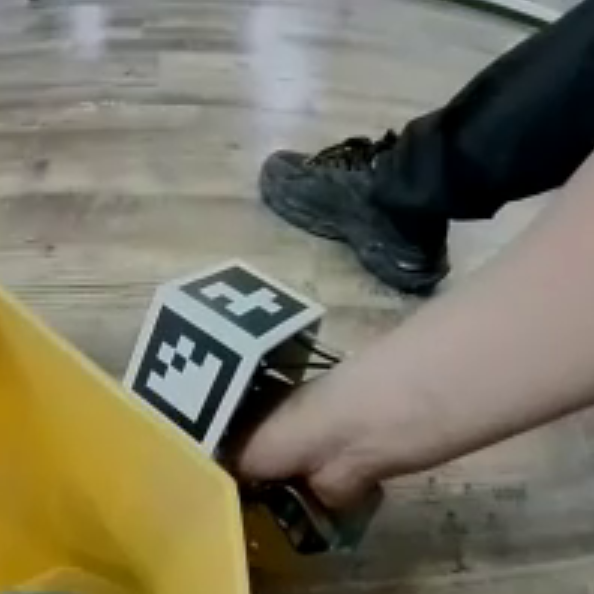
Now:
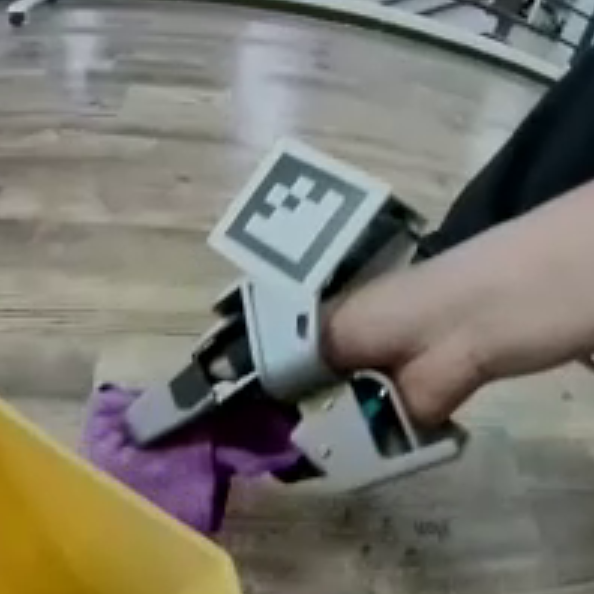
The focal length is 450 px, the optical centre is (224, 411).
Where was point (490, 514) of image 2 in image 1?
[562, 478]
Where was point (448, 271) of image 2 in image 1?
moved
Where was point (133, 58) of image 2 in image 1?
[160, 25]
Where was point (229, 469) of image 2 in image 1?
hidden
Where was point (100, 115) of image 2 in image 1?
[137, 85]
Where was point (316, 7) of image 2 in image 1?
out of view
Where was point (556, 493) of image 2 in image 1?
out of view
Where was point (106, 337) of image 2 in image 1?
hidden
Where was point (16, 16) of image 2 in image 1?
out of view
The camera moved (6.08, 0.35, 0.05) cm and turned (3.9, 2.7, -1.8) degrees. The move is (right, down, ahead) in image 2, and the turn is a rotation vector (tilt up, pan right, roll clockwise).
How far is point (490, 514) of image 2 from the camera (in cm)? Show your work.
Match in image 1: (562, 478)
Lens distortion: too large to triangulate
Estimated depth ≈ 43.0 cm
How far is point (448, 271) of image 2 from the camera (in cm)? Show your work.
Match in image 1: it moved, so can't triangulate
Estimated depth ≈ 17.9 cm
